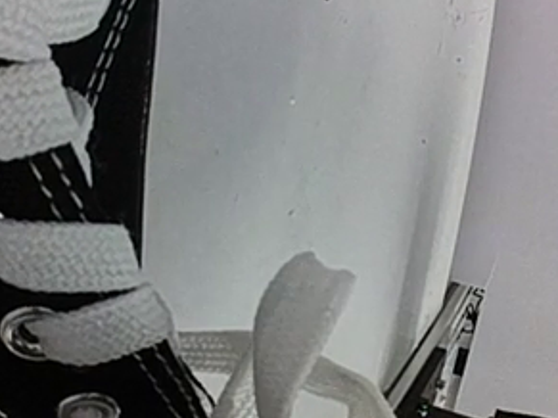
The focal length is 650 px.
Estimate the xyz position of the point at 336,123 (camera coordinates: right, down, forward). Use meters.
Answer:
(0.024, -0.035, 0.268)

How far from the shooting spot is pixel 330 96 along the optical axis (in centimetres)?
25.3

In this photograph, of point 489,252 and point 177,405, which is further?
point 489,252

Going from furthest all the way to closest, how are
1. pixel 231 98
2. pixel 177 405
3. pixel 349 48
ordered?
1. pixel 349 48
2. pixel 231 98
3. pixel 177 405

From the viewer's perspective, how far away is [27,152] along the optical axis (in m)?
0.067

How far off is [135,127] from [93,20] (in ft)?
0.106

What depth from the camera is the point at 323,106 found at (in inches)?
9.87

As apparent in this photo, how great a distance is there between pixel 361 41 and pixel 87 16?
20.3 centimetres

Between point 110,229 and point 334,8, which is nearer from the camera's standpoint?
point 110,229

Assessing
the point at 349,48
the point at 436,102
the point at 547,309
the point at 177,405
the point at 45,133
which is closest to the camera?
the point at 45,133

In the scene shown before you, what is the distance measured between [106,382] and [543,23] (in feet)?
1.787

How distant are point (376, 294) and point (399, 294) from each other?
0.057m

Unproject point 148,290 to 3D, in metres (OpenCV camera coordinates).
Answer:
(-0.017, 0.011, 0.085)

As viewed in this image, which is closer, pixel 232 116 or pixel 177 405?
pixel 177 405

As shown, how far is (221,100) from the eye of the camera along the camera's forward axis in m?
0.185

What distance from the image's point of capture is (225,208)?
7.99 inches

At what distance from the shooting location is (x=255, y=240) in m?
0.228

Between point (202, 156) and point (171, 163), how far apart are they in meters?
0.014

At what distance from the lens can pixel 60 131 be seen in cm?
7.0

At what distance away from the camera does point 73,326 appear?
0.078 metres

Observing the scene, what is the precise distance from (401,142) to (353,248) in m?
0.070

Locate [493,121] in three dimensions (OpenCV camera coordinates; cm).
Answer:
(19.9, -7.9, 57.7)

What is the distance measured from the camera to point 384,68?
0.302 m
